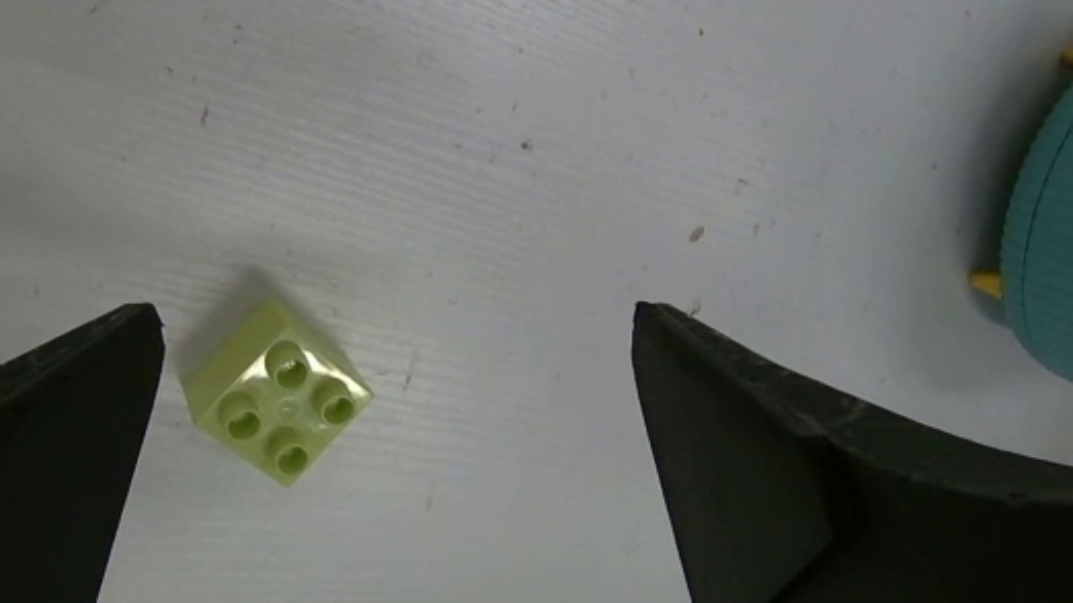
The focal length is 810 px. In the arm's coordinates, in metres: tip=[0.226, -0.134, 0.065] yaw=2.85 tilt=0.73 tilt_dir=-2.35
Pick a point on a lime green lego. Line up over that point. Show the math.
Lime green lego: at (277, 390)
Where the gripper would land: (308, 243)
Error right in the image ~ -0.013 m
Error up in the image ~ -0.030 m
Image right, in the arm's axes = (cos(yaw), sin(yaw)) = (cos(2.85), sin(2.85)) = (-0.958, 0.287)
Image up, in the arm's axes = (-sin(yaw), cos(yaw)) = (-0.287, -0.958)
Move = error right * image right + error up * image up = -0.013 * (-0.958, 0.287) + (-0.030) * (-0.287, -0.958) = (0.021, 0.025) m
Goal = tip + move = (0.226, -0.134) + (0.021, 0.025) = (0.247, -0.109) m
Distance to move = sqrt(0.021**2 + 0.025**2) = 0.033 m
Lined up already (within 0.02 m)? 0.033 >= 0.02, so no
